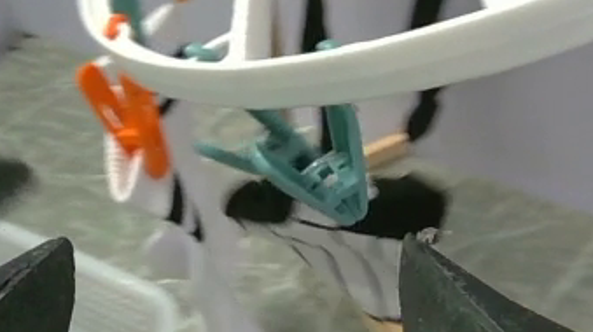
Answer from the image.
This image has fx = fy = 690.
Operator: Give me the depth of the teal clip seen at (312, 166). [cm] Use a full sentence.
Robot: The camera's distance to the teal clip seen at (312, 166) comes out to 25.2 centimetres.
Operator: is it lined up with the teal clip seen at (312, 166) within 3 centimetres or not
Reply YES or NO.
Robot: NO
